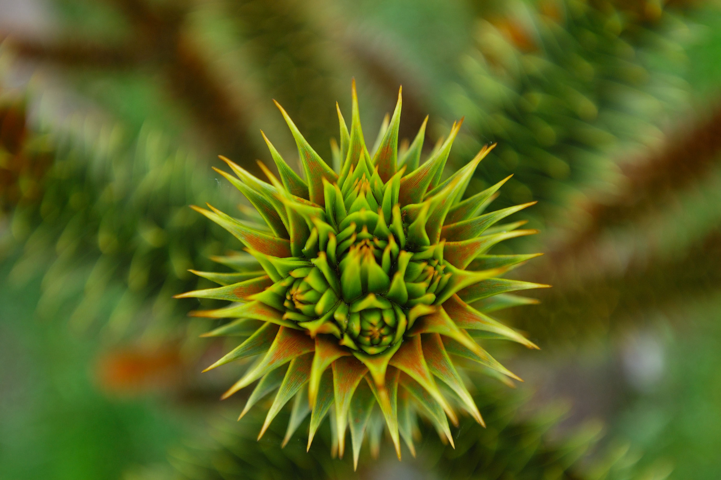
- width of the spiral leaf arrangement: 84 millimeters.
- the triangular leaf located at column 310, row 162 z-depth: 166 millimeters.
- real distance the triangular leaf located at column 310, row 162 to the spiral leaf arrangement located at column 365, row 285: 33 millimeters.
